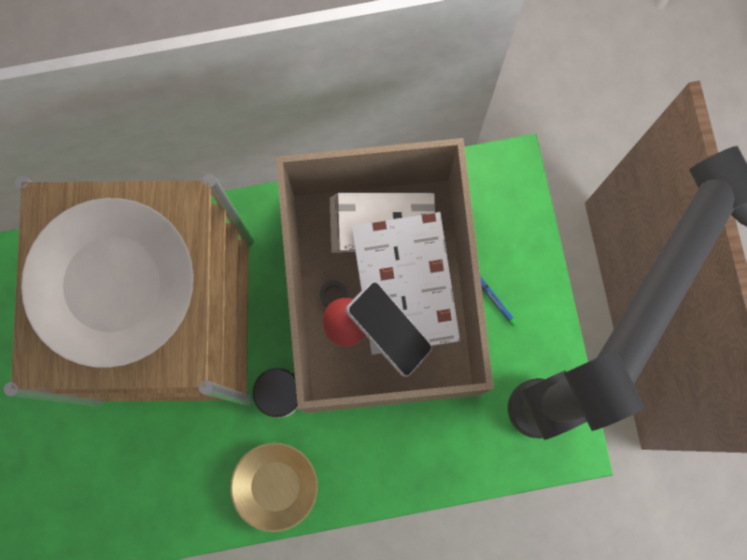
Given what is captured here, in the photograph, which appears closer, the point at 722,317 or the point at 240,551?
the point at 722,317

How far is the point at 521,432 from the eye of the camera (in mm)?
1680

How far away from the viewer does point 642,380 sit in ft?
7.609

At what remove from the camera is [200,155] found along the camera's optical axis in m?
2.242

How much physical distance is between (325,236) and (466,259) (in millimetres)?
287

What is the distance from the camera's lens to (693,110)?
1.698 meters

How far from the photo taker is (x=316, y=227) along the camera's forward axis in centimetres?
175.9

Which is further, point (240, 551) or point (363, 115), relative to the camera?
point (240, 551)

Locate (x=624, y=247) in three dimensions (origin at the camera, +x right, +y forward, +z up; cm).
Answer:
(58.1, 226.9, 7.5)

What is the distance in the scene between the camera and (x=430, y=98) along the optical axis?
7.074 feet

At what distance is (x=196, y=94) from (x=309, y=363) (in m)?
0.575

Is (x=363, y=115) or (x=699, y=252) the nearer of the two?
(x=699, y=252)

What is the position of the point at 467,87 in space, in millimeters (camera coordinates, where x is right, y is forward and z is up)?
(204, 2129, 419)

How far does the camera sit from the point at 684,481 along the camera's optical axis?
7.986 feet

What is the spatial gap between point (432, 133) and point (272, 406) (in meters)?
0.991

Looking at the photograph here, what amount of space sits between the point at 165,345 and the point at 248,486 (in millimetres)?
460

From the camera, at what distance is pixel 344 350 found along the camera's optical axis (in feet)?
5.652

